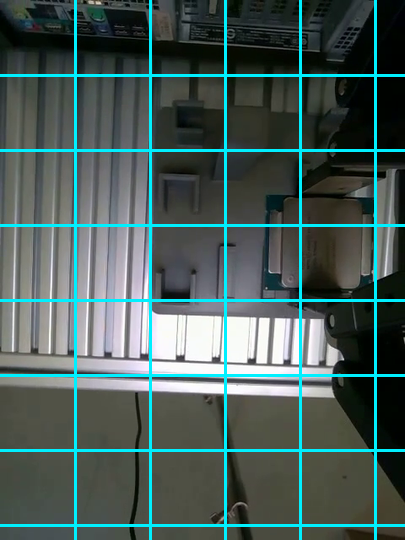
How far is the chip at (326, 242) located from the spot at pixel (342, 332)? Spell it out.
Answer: Sixty-one millimetres.
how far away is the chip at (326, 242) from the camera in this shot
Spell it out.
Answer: One hundred fifty-seven millimetres.
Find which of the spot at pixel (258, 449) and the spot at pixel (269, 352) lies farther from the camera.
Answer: The spot at pixel (258, 449).
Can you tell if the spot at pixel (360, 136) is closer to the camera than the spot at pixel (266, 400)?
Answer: Yep.
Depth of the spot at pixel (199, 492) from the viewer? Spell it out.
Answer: One thousand two hundred forty-six millimetres.
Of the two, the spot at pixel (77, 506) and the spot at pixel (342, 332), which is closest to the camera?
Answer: The spot at pixel (342, 332).
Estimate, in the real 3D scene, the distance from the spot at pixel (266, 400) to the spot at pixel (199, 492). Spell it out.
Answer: Four hundred thirty-three millimetres.
